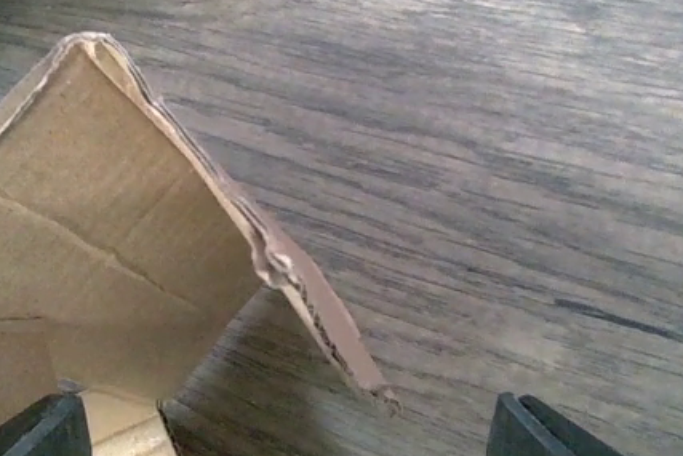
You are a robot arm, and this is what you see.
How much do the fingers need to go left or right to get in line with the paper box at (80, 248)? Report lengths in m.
Approximately 0.04 meters left.
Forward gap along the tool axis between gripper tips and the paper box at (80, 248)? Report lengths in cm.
Close to 2 centimeters.
